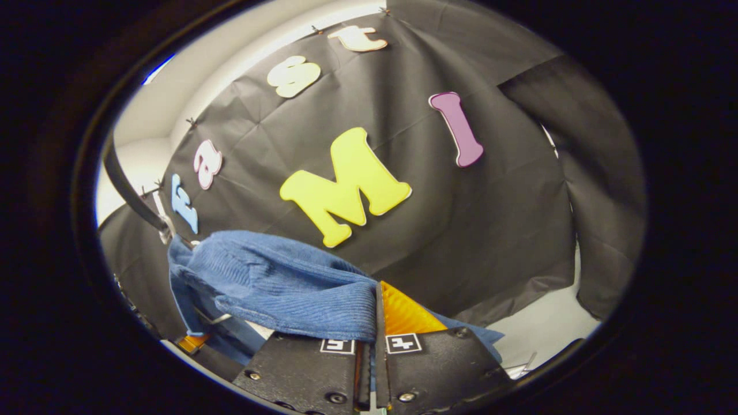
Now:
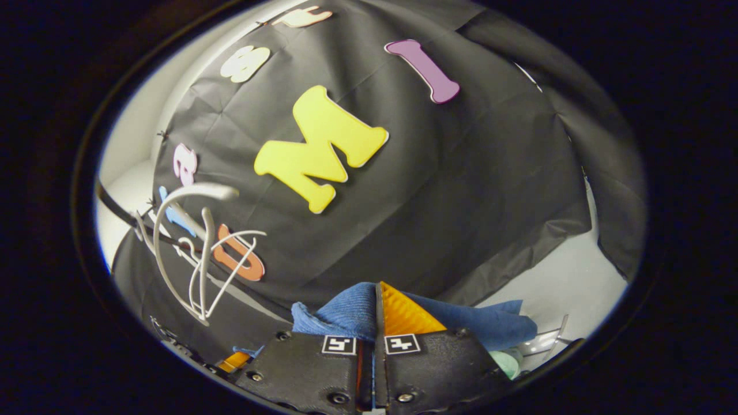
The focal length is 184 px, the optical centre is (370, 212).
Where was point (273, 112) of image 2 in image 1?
[310, 140]
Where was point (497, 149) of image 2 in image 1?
[502, 212]
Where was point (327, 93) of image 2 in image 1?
[367, 138]
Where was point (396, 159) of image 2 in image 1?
[413, 212]
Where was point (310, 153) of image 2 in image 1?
[337, 192]
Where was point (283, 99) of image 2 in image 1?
[323, 130]
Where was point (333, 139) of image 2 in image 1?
[361, 185]
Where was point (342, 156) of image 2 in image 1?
[366, 202]
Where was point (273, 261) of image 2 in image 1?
hidden
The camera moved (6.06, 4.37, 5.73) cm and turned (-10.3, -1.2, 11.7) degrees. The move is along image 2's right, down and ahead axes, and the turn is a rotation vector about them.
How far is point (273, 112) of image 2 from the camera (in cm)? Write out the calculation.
Same point in image 1: (310, 140)
Lens distortion: too large to triangulate
Depth ~ 42.6 cm
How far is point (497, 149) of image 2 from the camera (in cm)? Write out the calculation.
Same point in image 1: (502, 212)
Lens distortion: too large to triangulate
Depth ~ 51.0 cm
